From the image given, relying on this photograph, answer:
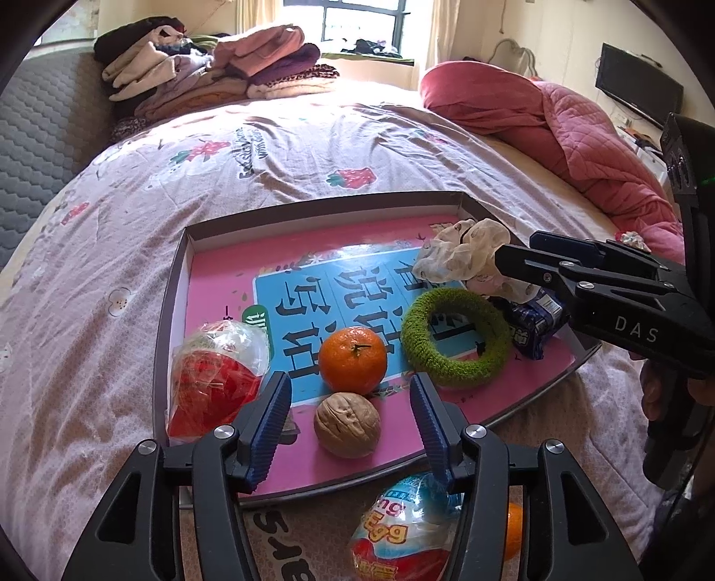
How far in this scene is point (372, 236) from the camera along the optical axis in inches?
10.09

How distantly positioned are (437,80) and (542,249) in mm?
779

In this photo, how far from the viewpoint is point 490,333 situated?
17.3cm

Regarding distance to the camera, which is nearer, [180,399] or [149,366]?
[180,399]

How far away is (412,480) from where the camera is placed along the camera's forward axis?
0.096 meters

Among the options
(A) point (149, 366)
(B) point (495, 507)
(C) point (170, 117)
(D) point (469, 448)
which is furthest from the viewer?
(C) point (170, 117)

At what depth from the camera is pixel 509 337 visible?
165 millimetres

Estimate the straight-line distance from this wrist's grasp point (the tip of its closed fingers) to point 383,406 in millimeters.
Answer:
36

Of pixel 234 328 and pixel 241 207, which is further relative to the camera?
pixel 241 207

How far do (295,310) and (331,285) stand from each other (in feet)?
0.116

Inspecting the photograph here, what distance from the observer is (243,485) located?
6.2 cm

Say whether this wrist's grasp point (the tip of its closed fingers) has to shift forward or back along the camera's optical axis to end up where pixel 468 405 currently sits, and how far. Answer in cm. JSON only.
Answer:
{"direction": "forward", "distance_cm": 2.3}

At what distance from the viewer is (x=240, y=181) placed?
12.48 inches

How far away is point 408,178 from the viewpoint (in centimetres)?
35.5

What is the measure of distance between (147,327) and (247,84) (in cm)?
109.6

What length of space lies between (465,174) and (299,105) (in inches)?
19.79

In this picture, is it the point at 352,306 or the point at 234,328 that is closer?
the point at 234,328

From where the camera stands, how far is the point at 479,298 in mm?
178

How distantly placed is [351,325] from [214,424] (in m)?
0.111

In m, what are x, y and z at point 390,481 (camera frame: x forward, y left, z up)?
(0.124, -0.020, -0.092)

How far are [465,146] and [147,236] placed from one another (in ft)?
1.922

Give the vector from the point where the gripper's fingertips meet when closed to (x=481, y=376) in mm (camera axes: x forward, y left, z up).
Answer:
(16, -75, -6)

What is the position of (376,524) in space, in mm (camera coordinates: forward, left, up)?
(80, -9, -82)

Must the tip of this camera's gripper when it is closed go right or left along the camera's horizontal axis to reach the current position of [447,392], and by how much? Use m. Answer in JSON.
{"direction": "right", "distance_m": 0.058}

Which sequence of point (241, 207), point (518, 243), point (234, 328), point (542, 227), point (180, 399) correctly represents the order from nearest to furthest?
point (180, 399)
point (234, 328)
point (518, 243)
point (241, 207)
point (542, 227)

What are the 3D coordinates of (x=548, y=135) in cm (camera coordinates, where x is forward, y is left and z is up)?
(49.8, -52.7, 46.3)

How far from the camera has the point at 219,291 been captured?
202mm
